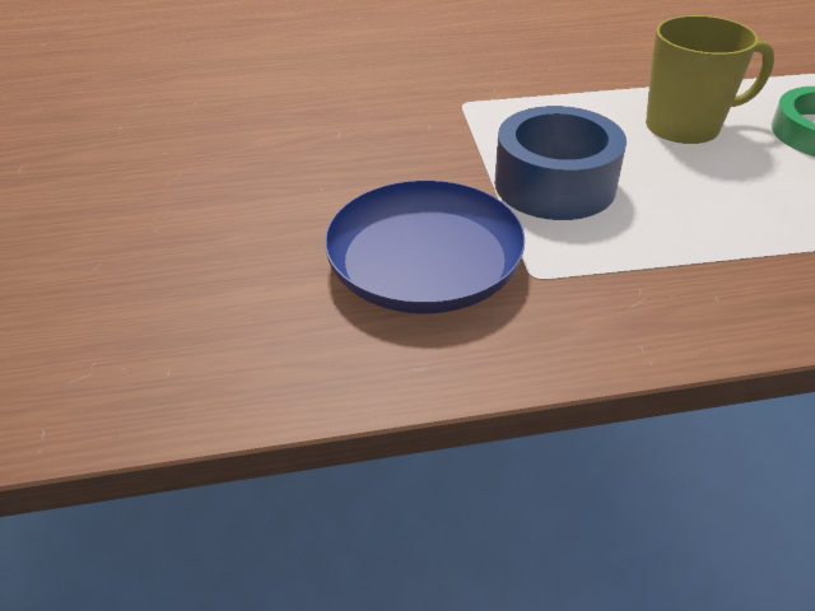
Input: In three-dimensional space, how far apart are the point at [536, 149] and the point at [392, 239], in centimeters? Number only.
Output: 17.2
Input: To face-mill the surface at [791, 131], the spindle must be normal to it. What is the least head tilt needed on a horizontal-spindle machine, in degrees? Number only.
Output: 0
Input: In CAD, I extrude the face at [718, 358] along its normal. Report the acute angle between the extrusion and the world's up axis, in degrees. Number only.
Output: 0
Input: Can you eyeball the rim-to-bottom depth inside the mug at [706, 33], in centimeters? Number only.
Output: 8.8
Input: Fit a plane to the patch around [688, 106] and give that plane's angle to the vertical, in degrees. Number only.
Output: 6
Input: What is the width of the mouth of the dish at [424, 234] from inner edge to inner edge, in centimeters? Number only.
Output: 14.7
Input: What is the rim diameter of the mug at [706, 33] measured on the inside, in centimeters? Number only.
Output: 8.1
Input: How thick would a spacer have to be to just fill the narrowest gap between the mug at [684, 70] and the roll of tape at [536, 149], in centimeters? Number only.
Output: 7.8
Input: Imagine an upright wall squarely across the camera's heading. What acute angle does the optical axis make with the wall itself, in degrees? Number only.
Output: 47
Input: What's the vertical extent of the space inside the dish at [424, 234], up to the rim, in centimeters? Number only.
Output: 2.2
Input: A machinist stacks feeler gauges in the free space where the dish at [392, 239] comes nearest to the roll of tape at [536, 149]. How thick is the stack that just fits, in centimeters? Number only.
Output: 2.7
